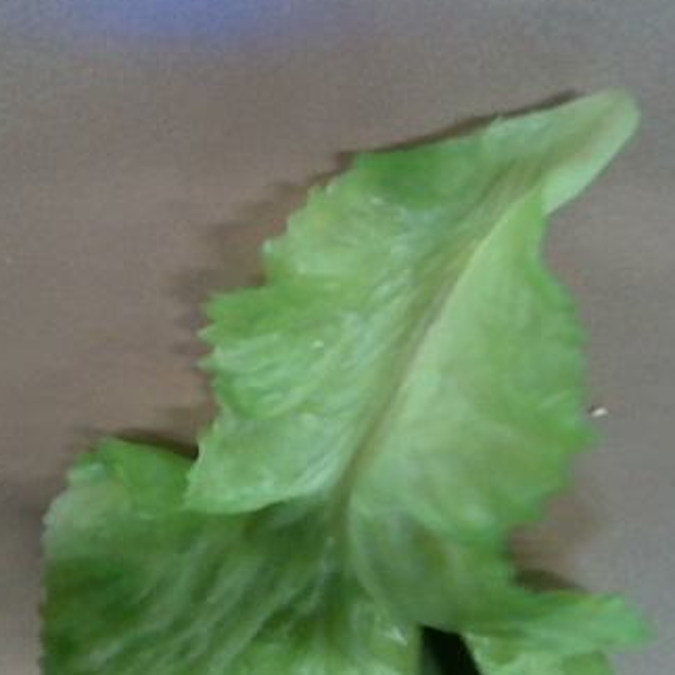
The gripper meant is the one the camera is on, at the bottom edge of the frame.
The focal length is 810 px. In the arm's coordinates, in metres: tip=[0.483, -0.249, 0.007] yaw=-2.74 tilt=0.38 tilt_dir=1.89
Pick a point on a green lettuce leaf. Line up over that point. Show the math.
Green lettuce leaf: at (362, 500)
Where the gripper would land: (208, 651)
Gap right in the image ≈ 0.028 m
Gap up in the image ≈ 0.041 m
Image right, in the arm's axes = (cos(yaw), sin(yaw)) = (cos(-2.74), sin(-2.74)) = (-0.920, -0.391)
Image up, in the arm's axes = (-sin(yaw), cos(yaw)) = (0.391, -0.920)
Move = gap right · image right + gap up · image up = 0.028 · (-0.920, -0.391) + 0.041 · (0.391, -0.920) = (-0.010, -0.049) m
New position = tip + move = (0.483, -0.249) + (-0.010, -0.049) = (0.473, -0.298) m
Length of the move = √((-0.010)² + (-0.049)²) = 0.050 m
Already lined up (within 0.02 m)? 0.050 ≥ 0.02, so no
